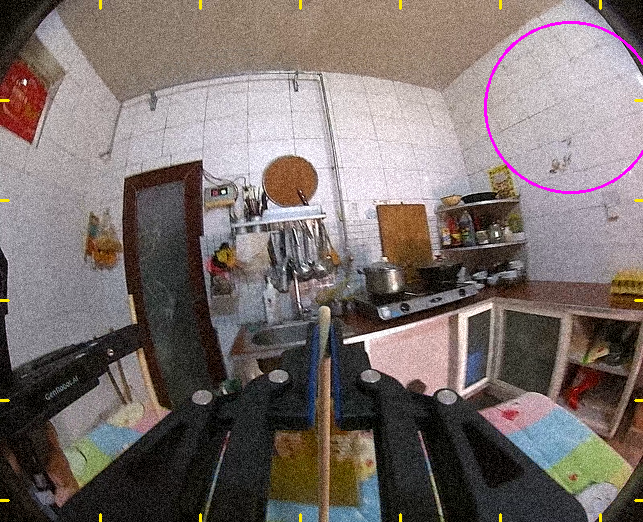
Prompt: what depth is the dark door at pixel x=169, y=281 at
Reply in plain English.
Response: Approximately 4.7 feet.

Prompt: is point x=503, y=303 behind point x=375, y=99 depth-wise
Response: no

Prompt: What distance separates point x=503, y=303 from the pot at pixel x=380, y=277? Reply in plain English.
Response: Roughly 2.7 feet.

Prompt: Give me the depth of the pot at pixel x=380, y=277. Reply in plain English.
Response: I'd say 4.4 feet.

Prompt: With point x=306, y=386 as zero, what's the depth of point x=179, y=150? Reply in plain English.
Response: by 4.5 feet

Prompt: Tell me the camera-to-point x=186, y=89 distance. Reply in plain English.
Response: It's about 4.7 feet away.

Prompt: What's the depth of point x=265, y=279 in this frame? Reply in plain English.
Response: 5.1 feet from the camera.

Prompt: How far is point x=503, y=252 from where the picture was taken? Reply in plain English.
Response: Roughly 5.4 feet.

